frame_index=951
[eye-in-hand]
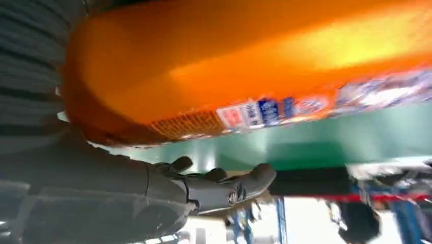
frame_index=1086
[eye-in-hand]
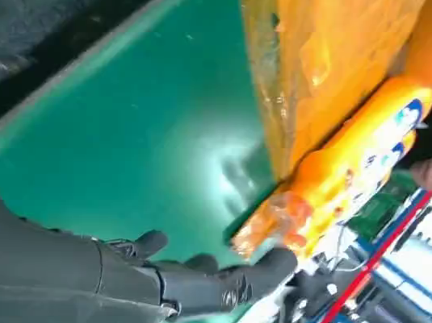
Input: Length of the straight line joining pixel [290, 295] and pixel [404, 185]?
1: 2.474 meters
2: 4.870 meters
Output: 1: 2.474 meters
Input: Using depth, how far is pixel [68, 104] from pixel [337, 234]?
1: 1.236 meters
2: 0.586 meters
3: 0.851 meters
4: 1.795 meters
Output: 3: 0.851 meters
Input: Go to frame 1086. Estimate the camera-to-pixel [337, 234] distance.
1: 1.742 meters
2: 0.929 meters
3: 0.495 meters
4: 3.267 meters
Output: 2: 0.929 meters
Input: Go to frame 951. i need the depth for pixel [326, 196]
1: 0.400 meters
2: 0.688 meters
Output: 2: 0.688 meters
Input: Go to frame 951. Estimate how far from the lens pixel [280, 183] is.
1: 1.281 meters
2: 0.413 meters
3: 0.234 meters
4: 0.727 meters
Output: 4: 0.727 meters
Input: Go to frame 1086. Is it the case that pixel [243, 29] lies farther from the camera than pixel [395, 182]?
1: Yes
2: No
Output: 2: No
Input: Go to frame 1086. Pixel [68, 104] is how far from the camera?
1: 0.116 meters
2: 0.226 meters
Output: 2: 0.226 meters
